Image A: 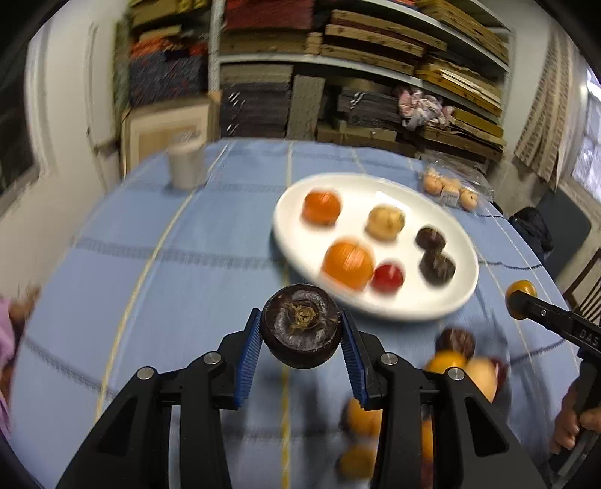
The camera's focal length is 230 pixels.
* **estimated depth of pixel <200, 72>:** 91.2 cm
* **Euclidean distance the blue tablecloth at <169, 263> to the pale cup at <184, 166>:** 17.2 cm
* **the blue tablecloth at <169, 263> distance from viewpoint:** 22.7 cm
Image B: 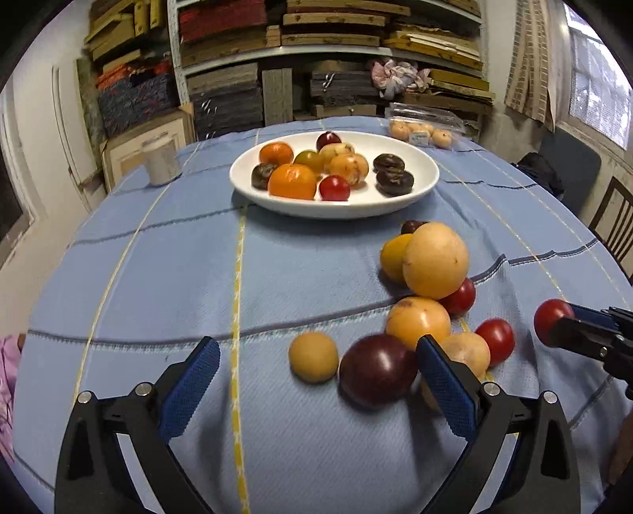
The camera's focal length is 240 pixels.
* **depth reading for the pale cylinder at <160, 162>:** 32.7 cm
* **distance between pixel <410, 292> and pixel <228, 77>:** 140.0 cm
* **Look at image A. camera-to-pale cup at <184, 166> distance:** 30.7 cm
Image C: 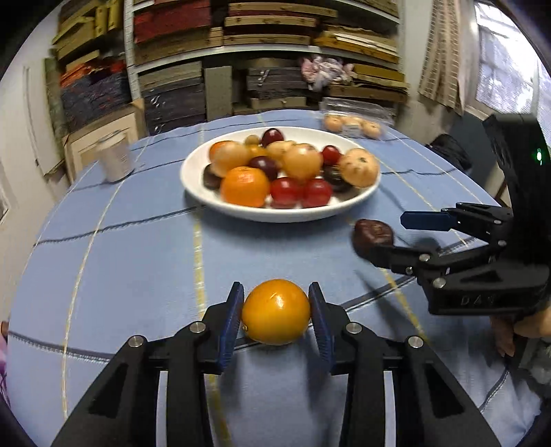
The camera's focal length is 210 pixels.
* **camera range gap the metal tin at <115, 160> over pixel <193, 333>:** 21.1 cm
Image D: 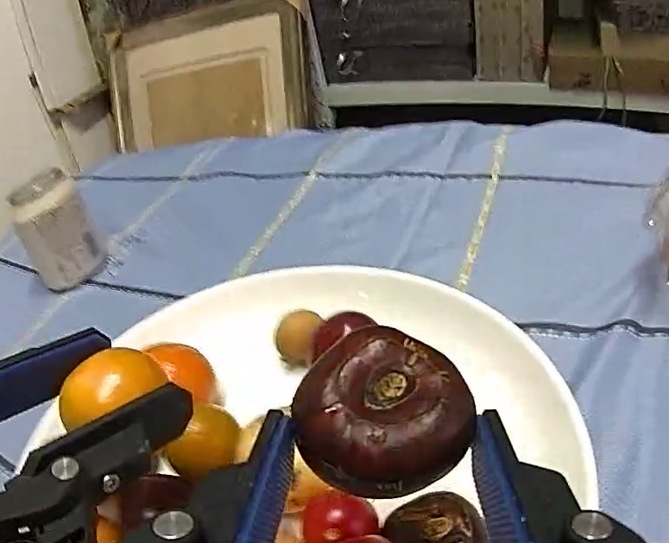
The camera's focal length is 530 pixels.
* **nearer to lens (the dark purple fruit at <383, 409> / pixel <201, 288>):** the dark purple fruit at <383, 409>
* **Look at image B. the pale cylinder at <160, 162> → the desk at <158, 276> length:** 26.3 cm
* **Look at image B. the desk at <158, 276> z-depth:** 19.5 cm
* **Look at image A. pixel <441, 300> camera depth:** 21.0 cm
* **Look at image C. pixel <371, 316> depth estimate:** 14.3 cm
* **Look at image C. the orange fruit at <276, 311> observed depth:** 10.2 cm
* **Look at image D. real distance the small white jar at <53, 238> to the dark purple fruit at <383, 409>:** 36.9 cm
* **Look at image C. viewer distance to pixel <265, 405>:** 9.9 cm
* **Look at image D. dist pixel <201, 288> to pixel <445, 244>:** 17.3 cm
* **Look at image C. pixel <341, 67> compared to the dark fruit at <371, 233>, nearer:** the dark fruit at <371, 233>
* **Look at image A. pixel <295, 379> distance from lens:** 15.9 cm
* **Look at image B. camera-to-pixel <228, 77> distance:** 93.1 cm
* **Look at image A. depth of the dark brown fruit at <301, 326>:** 10.1 cm
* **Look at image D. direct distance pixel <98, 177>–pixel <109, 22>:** 113.7 cm
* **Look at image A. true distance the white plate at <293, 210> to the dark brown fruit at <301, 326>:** 19.6 cm
